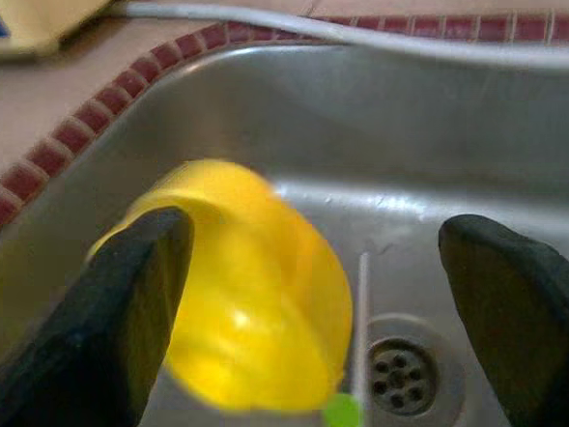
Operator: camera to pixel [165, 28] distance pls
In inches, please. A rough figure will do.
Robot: About 12 in.
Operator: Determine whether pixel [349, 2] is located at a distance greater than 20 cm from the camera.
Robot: yes
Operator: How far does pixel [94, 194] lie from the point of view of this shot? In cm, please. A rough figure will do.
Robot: It's 23 cm away.
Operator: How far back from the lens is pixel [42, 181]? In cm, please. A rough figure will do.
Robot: It's 20 cm away.
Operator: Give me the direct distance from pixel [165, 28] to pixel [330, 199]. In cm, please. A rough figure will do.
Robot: Roughly 19 cm in a straight line.
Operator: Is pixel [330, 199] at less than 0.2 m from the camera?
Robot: no
